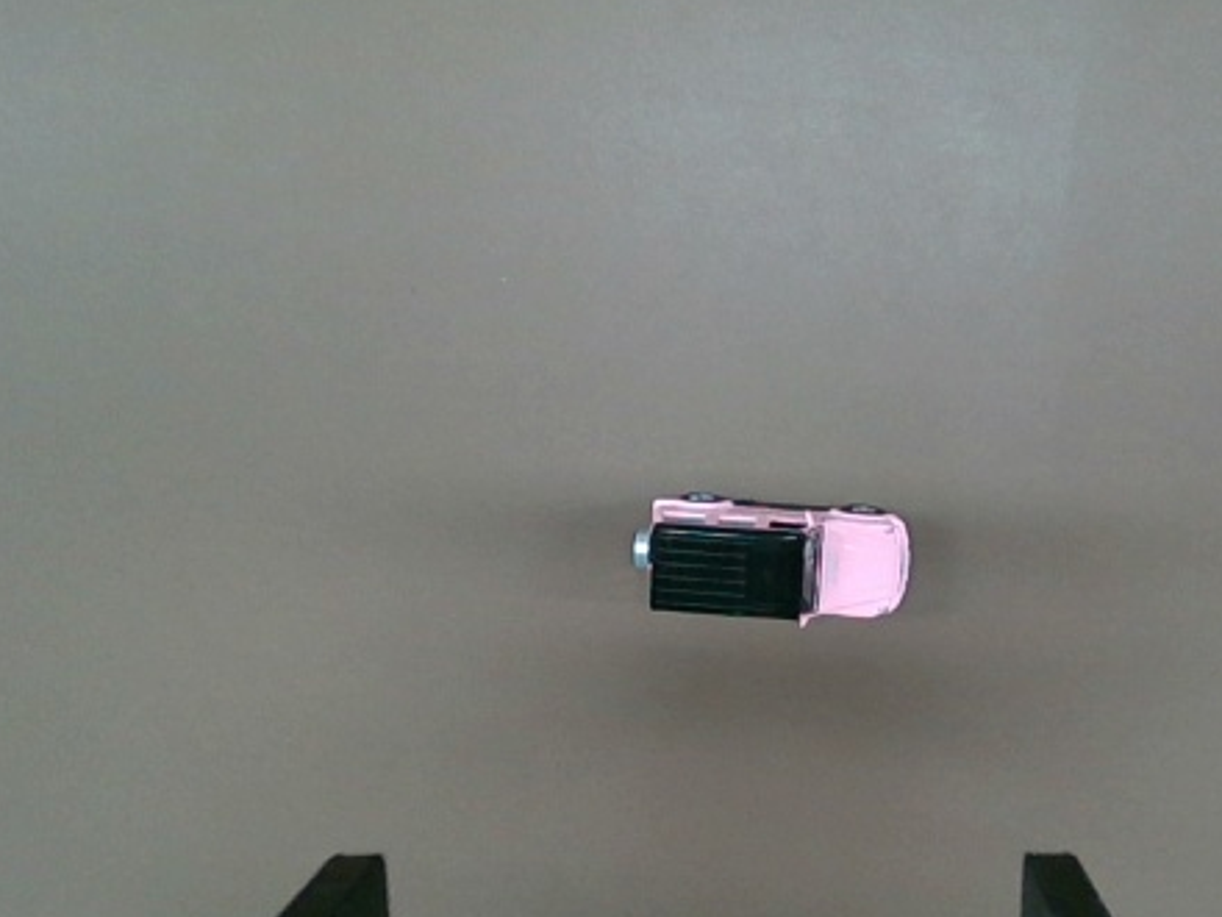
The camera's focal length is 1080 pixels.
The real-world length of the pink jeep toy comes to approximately 13.0 cm.
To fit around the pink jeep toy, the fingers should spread 5.2 cm.
